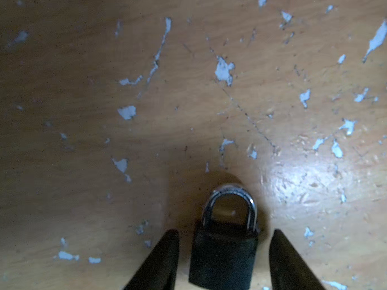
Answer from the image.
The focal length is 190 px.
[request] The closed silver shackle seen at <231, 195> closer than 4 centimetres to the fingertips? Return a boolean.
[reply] True
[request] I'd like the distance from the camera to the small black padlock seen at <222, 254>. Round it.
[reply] ~9 centimetres
